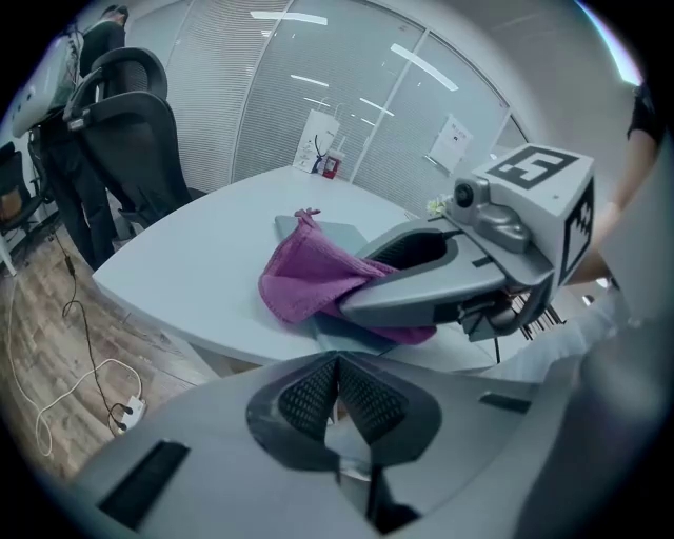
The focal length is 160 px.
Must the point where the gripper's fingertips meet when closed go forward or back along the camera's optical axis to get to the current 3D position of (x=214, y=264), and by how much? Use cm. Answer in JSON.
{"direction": "forward", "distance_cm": 2.4}

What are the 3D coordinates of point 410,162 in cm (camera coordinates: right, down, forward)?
(66.8, -99.4, 120.2)

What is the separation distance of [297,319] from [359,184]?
59.89 inches

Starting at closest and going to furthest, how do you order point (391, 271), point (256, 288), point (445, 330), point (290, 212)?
1. point (391, 271)
2. point (256, 288)
3. point (445, 330)
4. point (290, 212)

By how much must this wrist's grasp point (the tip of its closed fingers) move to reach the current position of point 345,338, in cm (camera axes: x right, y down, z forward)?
(-0.1, 0.1, 1.2)

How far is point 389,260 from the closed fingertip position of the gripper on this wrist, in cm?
7.5

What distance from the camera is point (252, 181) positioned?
0.338 meters

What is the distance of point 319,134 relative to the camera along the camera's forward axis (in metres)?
0.591

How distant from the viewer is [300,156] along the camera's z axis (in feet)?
2.136

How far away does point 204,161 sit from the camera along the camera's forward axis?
3.693 feet

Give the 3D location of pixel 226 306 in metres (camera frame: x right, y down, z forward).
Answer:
(-0.089, 0.029, 0.112)

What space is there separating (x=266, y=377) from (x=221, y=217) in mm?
223

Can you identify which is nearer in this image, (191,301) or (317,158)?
(191,301)

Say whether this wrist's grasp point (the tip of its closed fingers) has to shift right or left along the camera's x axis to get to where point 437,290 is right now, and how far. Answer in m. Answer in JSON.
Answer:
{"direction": "right", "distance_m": 0.046}

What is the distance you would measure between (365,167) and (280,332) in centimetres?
152.7

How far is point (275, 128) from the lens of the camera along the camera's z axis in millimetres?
1033

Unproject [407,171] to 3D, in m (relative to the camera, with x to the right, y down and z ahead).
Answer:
(0.649, -0.931, 1.252)

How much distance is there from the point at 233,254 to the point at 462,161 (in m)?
1.992

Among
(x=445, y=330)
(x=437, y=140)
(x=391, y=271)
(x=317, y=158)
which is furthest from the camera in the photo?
(x=437, y=140)

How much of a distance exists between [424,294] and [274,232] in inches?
8.00

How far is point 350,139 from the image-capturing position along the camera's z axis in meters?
1.109

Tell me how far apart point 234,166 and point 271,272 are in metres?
1.755

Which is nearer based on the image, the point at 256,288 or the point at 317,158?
the point at 256,288

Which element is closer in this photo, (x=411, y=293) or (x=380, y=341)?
(x=411, y=293)

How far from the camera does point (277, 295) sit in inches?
4.13

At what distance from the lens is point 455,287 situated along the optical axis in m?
0.072

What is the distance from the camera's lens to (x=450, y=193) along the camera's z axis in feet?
4.434
